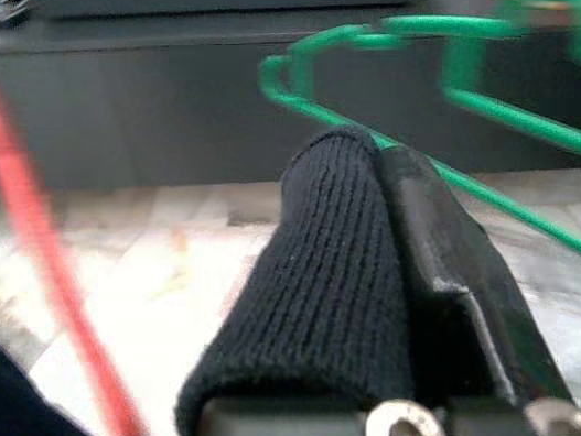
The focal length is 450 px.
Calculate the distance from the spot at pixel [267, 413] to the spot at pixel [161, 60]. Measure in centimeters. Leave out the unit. 89.8
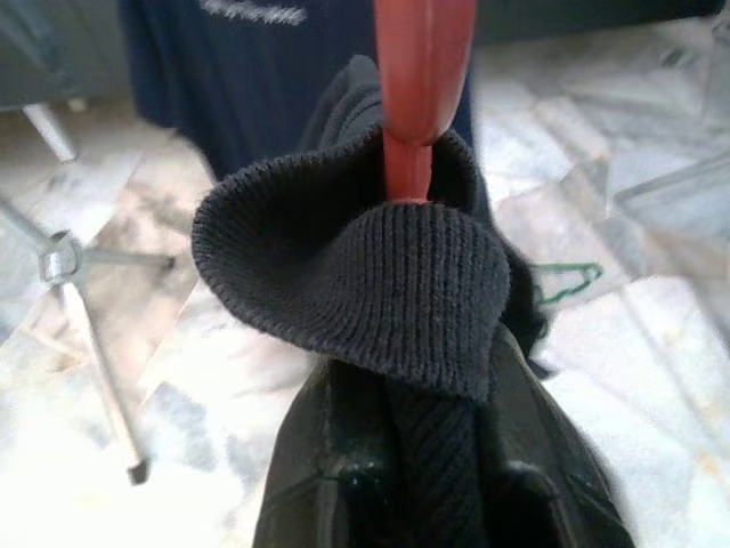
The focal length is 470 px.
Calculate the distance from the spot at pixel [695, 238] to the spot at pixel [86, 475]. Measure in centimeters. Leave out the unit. 132.1
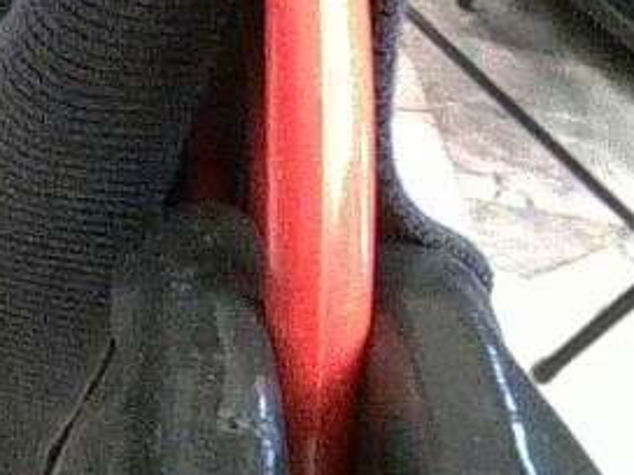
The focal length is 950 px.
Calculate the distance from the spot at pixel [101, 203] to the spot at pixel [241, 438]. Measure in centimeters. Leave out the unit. 3.8
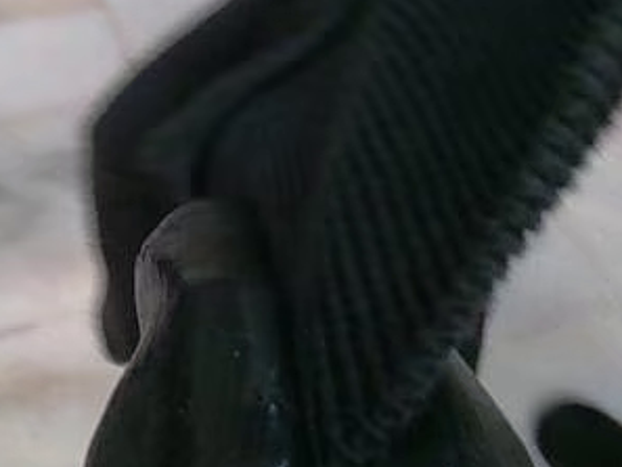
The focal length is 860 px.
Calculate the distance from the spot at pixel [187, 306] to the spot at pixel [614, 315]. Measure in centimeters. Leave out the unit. 81.7
